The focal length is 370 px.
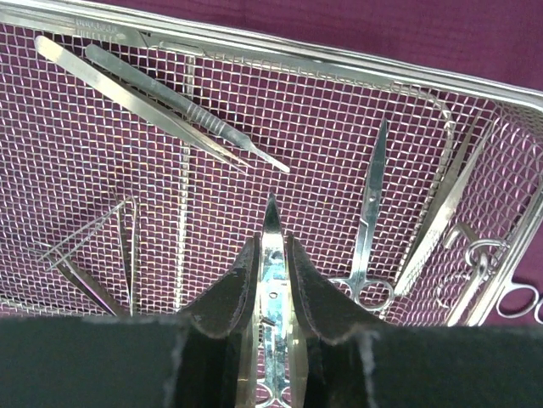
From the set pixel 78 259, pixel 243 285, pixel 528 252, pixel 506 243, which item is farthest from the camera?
pixel 78 259

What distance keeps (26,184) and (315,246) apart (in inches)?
7.63

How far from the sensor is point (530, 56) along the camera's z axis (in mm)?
185

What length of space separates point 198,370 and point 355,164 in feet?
0.651

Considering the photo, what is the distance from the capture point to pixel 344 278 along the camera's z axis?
25.3 centimetres

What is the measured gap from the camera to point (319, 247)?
0.803 ft

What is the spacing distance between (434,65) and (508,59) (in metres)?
0.037

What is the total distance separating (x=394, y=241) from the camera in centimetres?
24.1

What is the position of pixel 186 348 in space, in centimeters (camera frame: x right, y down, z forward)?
(-0.7, 1.3, 3.2)

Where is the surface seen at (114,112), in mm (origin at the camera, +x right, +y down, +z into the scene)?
(-92, -53, 214)

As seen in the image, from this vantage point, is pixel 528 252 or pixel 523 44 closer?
pixel 523 44

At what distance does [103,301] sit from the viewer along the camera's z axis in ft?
0.897

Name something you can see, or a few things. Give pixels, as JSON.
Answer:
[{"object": "slim pointed instrument", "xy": [270, 213]}]

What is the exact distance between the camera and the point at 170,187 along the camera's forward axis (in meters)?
0.233

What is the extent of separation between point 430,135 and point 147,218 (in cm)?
18.4

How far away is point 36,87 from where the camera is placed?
8.34 inches

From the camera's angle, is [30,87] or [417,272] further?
[417,272]

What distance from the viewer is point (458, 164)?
0.686 ft
